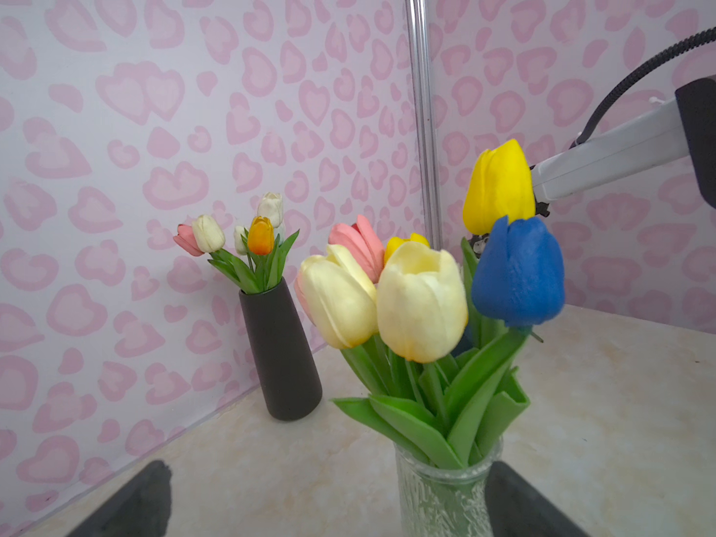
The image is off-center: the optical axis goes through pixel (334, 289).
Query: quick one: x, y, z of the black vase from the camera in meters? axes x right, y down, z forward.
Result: (-0.053, 0.122, 0.505)
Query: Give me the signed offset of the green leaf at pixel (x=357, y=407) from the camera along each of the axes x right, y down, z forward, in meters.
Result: (0.016, 0.050, 0.153)
